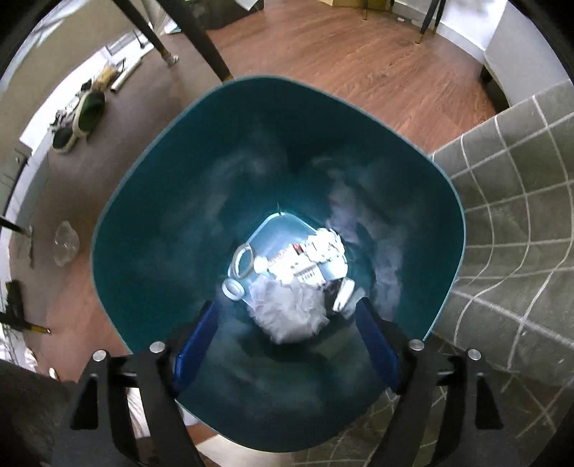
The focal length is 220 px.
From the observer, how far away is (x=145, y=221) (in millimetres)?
171

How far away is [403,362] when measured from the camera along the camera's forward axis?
0.07 meters

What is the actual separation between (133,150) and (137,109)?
0.22m

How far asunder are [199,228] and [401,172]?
0.23 metres

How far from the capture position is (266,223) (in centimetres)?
41.2

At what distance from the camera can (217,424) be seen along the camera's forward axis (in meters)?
0.10

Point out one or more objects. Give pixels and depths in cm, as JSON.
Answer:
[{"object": "paper wad", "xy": [291, 316], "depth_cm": 30.5}, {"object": "bin", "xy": [151, 201], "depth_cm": 16.6}]

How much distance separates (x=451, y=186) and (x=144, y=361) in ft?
0.61

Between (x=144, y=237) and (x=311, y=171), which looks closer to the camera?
(x=144, y=237)

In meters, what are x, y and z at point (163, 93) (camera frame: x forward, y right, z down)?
(0.547, -0.429, -0.519)

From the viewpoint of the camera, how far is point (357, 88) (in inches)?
18.97

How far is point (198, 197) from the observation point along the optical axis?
225 mm

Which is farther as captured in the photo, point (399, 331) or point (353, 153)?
point (353, 153)

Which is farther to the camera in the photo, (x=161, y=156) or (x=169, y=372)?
(x=161, y=156)

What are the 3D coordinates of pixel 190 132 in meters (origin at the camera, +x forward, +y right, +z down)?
(0.156, -0.081, -0.092)

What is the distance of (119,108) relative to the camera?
0.57 meters

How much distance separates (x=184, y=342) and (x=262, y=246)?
330 millimetres

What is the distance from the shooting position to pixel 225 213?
0.970 ft
